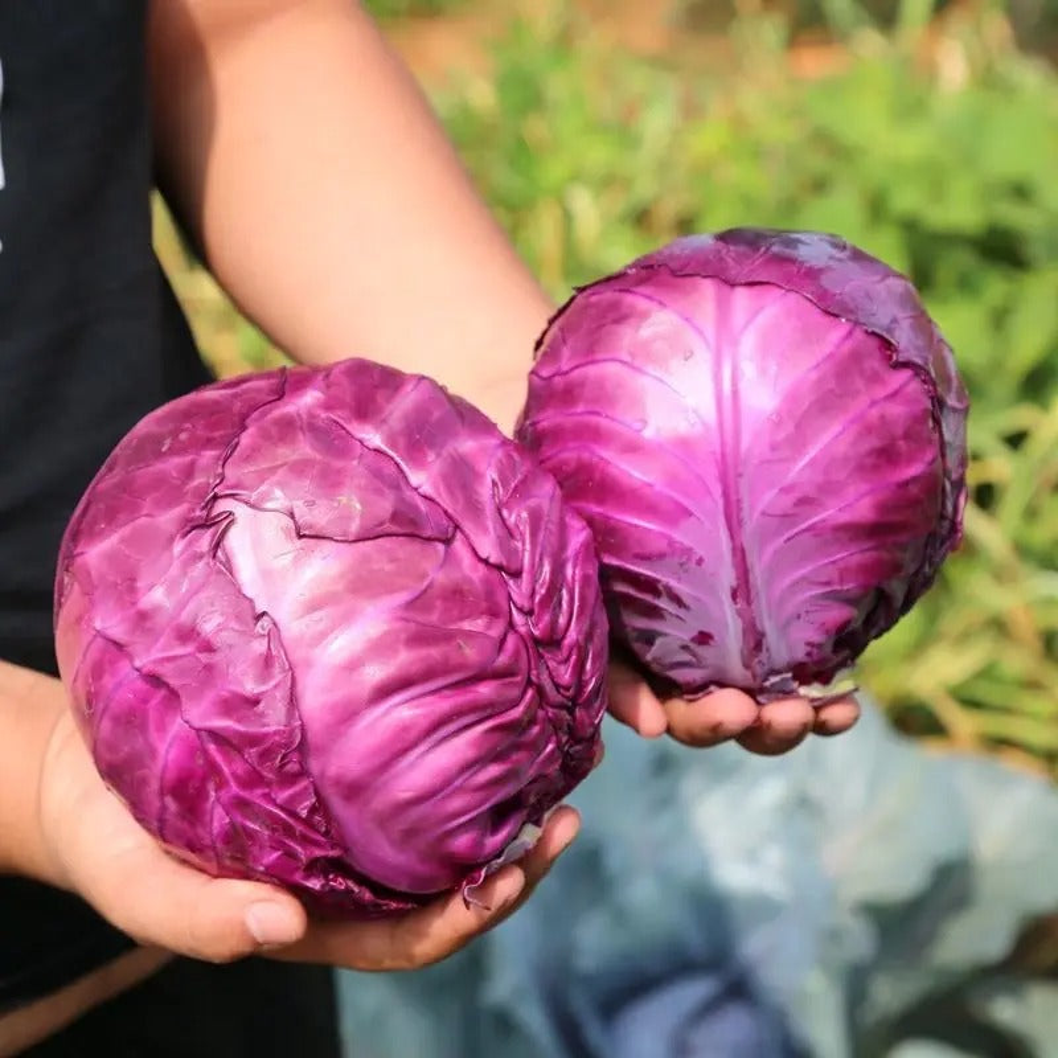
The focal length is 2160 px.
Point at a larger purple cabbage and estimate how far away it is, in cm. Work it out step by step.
Pixel: (333, 634)
Endpoints: (107, 463), (552, 804)
Apparent span = sqrt((552 - 107)^2 + (804 - 463)^2) = 561 px
Real span ≈ 16.0 cm
Distance from the camera = focal length * real span / apparent span = 2160 * 16.0 / 561 = 61.6 cm
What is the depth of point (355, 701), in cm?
60.3
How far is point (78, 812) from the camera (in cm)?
65.5
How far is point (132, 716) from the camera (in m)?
0.612
